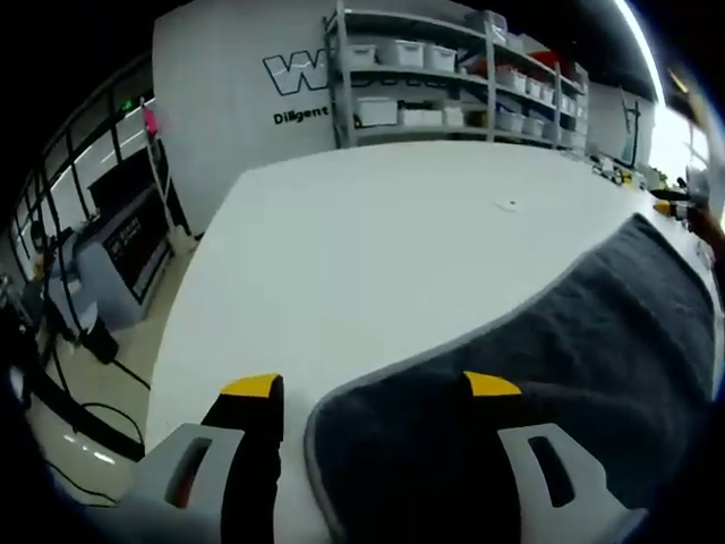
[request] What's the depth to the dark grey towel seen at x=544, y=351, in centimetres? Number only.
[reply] 12.4
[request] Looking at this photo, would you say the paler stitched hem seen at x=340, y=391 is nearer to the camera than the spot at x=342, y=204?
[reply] yes
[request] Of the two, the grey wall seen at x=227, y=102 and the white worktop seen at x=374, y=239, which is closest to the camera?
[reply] white worktop
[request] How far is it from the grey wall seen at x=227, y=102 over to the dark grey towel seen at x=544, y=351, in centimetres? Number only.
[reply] 250.8
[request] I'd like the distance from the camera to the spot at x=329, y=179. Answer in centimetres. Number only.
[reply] 46.1
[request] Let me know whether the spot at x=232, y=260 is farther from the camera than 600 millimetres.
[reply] no
